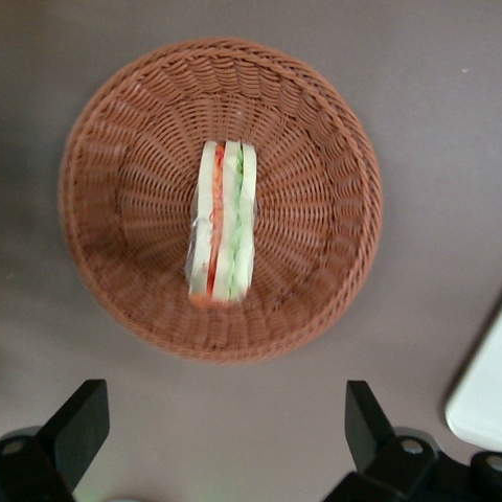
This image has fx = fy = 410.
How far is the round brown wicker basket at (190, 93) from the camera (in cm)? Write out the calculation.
Real size ≈ 28.8 cm
Edge pixels: (220, 39), (220, 361)
Size in the image = 361 − 39 = 322 px
Depth = focal length × real size / size in the image = 410 × 28.8 / 322 = 36.7 cm
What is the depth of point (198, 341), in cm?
40.7
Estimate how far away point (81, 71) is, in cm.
39.1
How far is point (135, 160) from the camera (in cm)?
39.7
